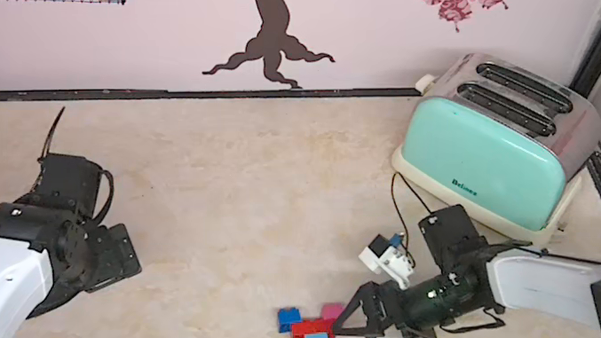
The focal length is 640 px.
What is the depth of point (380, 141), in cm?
117.0
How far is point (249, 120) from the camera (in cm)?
120.7
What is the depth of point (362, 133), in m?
1.18
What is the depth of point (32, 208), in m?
0.60
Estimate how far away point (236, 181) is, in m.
1.11
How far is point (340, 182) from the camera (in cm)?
111.1
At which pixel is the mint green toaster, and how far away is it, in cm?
(510, 147), 92.2 cm
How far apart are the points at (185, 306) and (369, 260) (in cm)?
28.2
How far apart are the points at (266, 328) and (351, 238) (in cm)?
21.5
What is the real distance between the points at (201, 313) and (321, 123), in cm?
43.1
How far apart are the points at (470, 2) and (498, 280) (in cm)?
63.5
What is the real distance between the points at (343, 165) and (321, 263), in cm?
19.8
